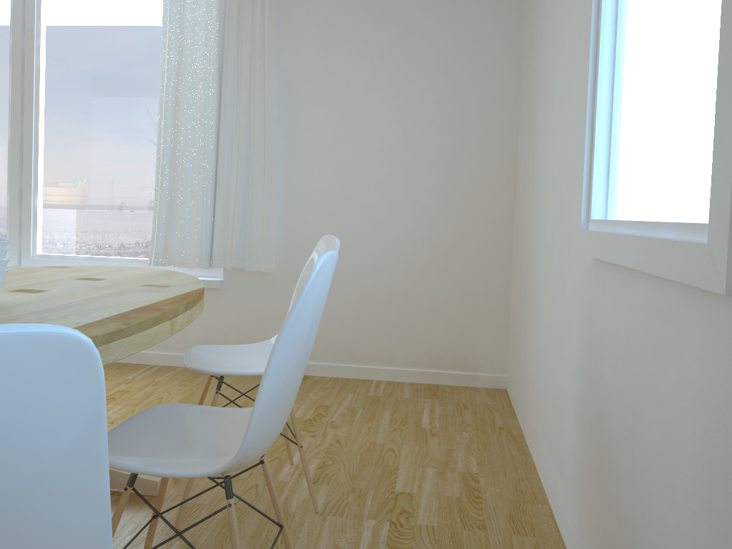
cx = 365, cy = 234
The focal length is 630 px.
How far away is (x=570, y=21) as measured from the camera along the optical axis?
7.17ft

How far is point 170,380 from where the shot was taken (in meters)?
3.54

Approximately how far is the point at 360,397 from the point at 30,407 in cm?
298

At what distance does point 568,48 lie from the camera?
220 cm

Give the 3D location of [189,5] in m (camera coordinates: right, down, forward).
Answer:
(-1.03, -1.34, 3.69)

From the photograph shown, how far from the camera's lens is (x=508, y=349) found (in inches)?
142

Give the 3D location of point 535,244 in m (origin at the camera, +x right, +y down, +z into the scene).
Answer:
(0.74, 0.04, 2.78)

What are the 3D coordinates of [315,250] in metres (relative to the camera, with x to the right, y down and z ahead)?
(-0.19, 0.06, 2.36)

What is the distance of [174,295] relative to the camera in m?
1.82

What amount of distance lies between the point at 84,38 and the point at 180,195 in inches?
48.2

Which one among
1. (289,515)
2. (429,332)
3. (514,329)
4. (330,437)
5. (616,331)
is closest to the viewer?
(616,331)

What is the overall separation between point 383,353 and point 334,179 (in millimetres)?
1063

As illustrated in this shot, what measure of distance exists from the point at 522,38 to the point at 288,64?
135cm

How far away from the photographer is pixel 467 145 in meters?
3.62

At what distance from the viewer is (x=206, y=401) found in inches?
126

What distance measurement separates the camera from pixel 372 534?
1.94m

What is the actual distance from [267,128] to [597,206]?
7.87ft

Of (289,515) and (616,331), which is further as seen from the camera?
(289,515)

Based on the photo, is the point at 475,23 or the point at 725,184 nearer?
the point at 725,184

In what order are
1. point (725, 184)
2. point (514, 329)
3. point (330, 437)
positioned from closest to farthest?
point (725, 184) → point (330, 437) → point (514, 329)

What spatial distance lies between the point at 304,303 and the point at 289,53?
9.06ft

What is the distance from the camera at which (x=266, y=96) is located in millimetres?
3667

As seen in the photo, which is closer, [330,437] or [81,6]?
[330,437]
